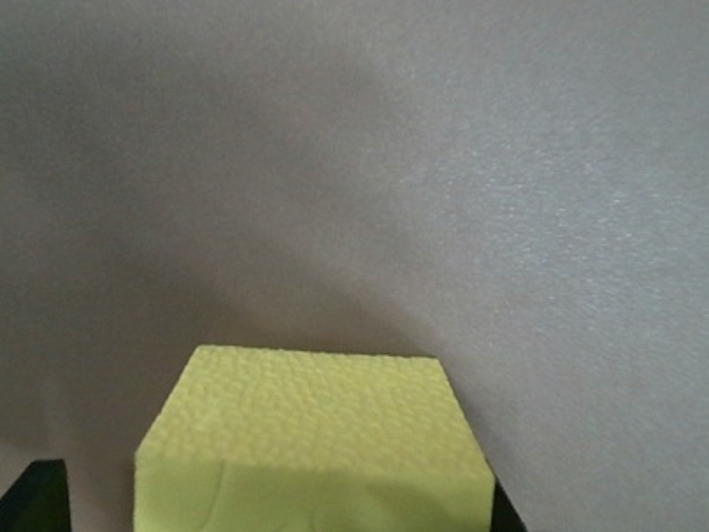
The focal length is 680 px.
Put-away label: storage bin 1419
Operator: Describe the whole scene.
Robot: A yellow block with a bumpy top face is at the bottom of the view, with dark gripper parts showing on either side of it. The rest of the photo is a plain greyish surface with soft shadows on the left and a brighter sheen on the right.
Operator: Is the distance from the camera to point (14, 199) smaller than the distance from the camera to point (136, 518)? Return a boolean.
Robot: false
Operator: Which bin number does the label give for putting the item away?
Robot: Bin 1419
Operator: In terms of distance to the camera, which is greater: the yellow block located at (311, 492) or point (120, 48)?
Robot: point (120, 48)
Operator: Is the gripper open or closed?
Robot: The gripper looks open, with its dark fingers spread apart.
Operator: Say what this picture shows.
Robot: A yellow block with a textured top sits near the bottom of the view against a plain greyish surface.
